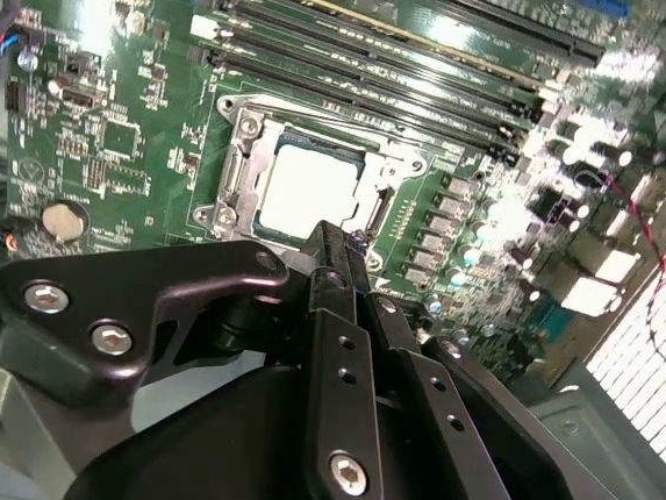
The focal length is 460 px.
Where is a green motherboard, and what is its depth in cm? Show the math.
Pixel: (455, 130)
Edge pixels: (9, 188), (638, 188)
Span in the image = 638 - 9 = 629 px
Actual span ≈ 30.5 cm
Distance = focal length · actual span / span in the image = 460 · 30.5 / 629 = 22.3 cm
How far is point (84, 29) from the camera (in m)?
0.19
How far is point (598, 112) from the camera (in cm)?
21.2
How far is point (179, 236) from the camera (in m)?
0.24
